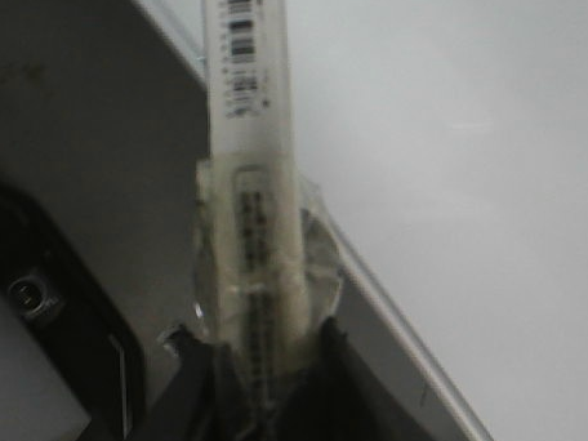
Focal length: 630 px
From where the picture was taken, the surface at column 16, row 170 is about 41 in away.
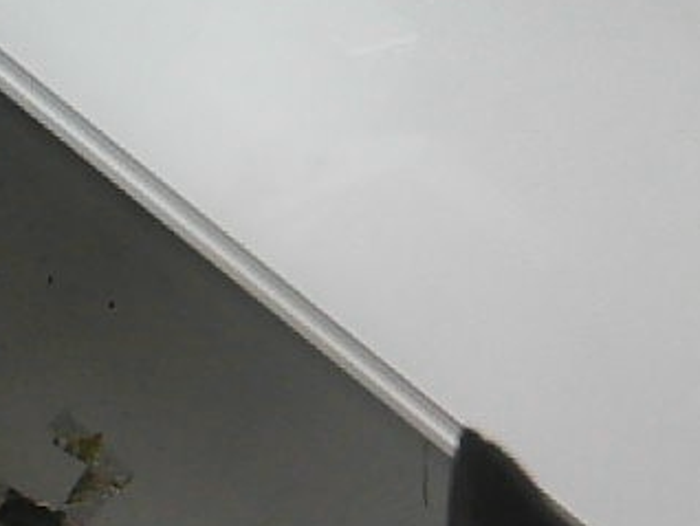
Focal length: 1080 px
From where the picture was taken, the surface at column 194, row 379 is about 43 in away.
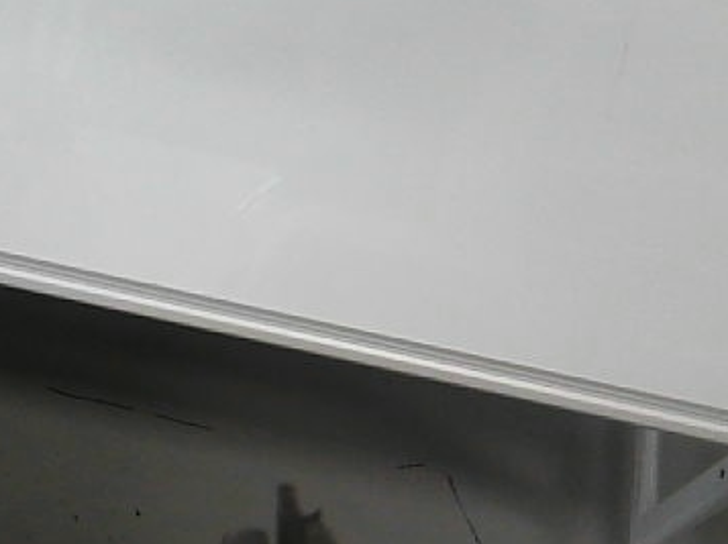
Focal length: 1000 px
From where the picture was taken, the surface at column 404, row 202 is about 17 in away.
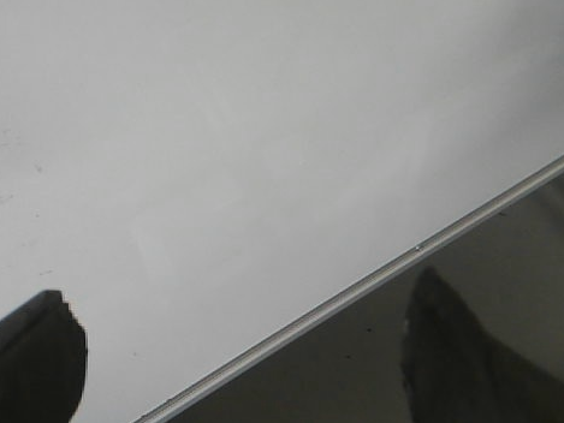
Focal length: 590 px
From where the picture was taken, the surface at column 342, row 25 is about 15 in away.
